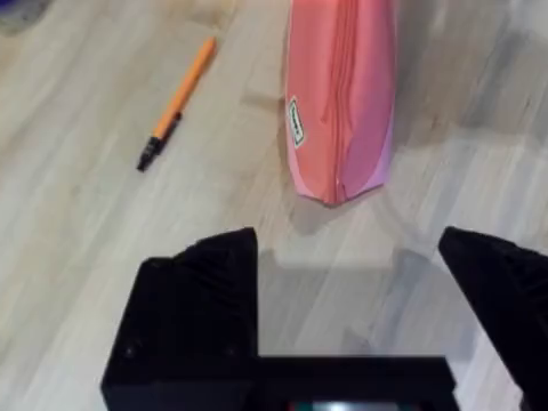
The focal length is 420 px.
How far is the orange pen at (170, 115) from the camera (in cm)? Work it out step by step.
Physical size ≈ 14.6 cm
Edge pixels: (140, 171), (215, 37)
Size in the image = sqrt((215 - 140)^2 + (171 - 37)^2) = 154 px
Depth = focal length * physical size / size in the image = 420 * 14.6 / 154 = 39.8 cm
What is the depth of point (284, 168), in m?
0.363
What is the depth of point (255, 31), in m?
0.400
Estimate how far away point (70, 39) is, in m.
0.425
